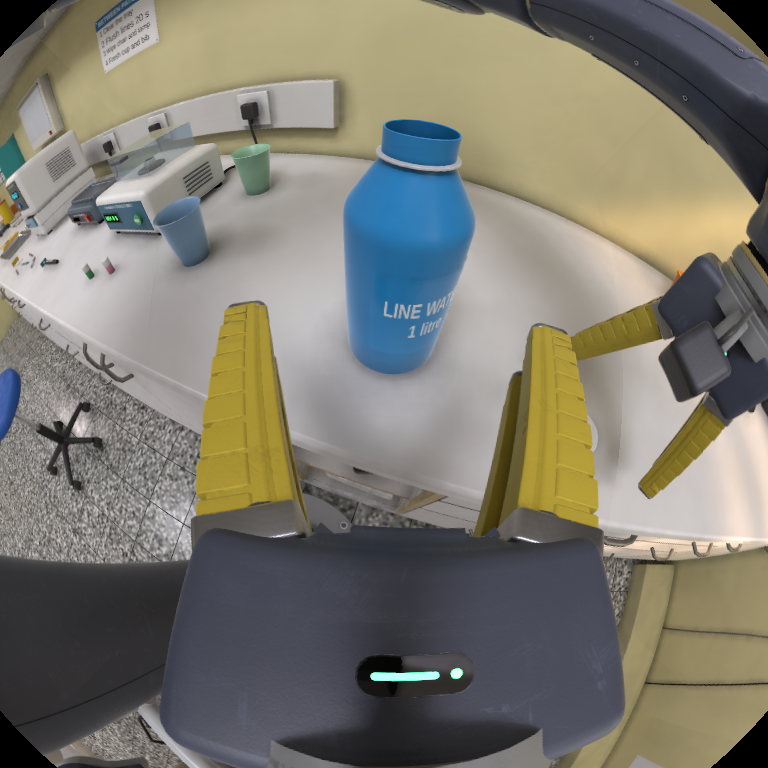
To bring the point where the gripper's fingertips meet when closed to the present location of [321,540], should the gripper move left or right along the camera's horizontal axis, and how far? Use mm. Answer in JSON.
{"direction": "left", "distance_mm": 20}

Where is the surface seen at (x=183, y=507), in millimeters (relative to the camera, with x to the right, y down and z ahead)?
(-788, 485, 945)

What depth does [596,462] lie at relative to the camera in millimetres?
260

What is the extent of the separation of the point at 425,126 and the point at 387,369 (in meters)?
0.201

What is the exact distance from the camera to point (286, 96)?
395 mm

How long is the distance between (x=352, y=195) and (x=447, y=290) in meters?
0.089

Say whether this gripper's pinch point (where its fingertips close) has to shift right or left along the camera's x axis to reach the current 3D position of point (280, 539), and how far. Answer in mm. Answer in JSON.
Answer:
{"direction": "left", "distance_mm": 27}

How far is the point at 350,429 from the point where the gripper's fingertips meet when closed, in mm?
136

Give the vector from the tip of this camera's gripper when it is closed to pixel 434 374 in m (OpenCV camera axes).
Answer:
(0.042, 0.009, 0.148)

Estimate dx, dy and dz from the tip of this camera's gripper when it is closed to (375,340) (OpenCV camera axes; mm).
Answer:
(-14, -16, 95)

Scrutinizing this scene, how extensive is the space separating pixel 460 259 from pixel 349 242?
0.071 meters

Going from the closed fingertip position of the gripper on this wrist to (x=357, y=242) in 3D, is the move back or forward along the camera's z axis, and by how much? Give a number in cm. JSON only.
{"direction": "forward", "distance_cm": 2.2}

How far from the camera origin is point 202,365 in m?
0.281

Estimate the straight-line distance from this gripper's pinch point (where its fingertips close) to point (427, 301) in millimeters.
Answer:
67

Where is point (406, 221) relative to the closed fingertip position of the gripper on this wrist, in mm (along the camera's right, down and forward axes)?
(5, -68, 1)

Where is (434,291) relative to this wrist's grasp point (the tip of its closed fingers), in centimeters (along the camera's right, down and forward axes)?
(2.6, -4.2, 4.5)

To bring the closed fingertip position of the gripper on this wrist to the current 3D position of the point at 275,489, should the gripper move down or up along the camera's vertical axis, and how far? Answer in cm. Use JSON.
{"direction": "down", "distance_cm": 4.2}

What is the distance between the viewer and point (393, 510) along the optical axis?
36.71 inches

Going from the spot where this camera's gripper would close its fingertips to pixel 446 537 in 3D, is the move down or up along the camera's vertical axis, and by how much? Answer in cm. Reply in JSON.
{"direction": "down", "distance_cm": 5.1}

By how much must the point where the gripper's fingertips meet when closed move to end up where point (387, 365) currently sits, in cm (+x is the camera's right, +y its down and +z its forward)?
(-0.4, 0.2, 12.4)
